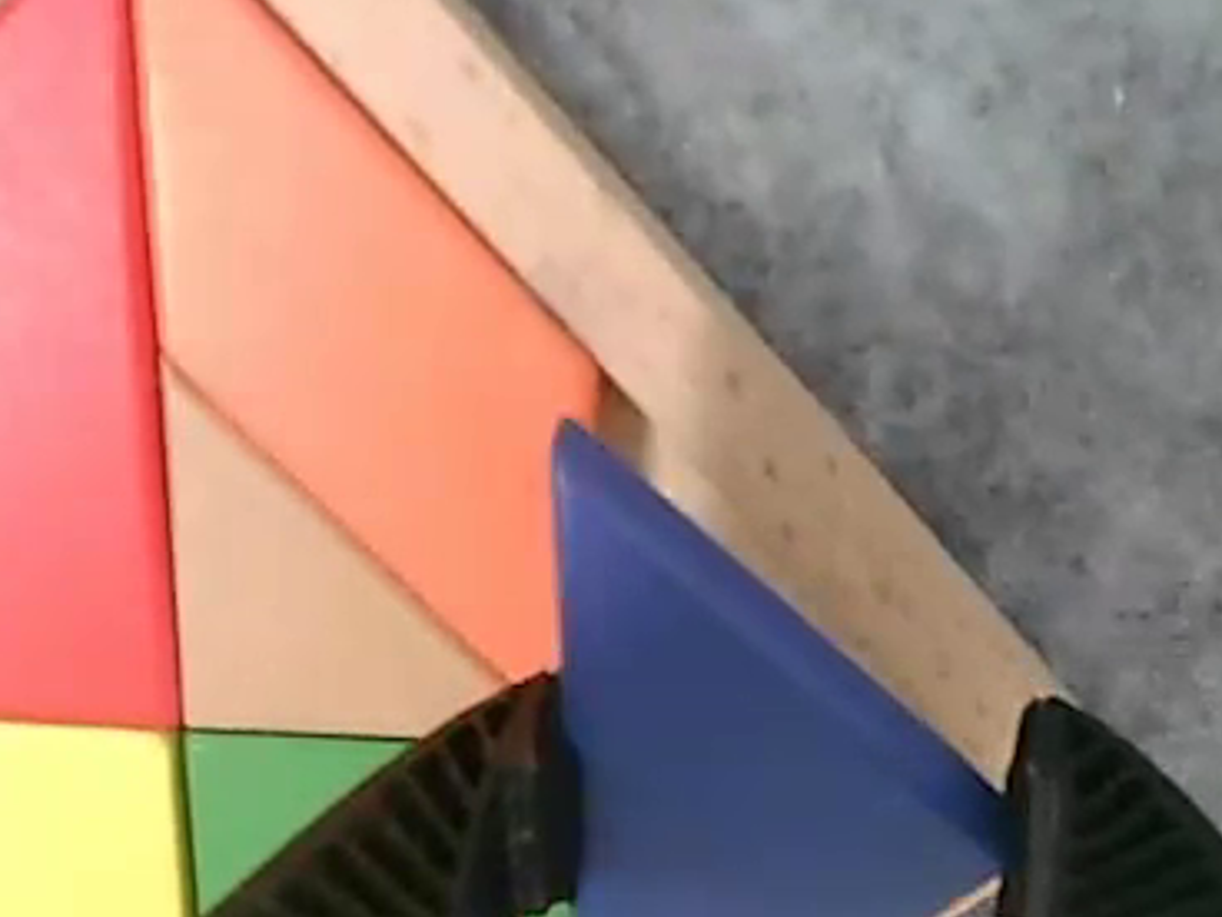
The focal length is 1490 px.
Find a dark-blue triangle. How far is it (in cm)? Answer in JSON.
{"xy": [782, 822], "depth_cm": 12.1}
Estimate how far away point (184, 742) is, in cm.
13.4
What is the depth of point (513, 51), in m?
0.119
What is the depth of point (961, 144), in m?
0.123
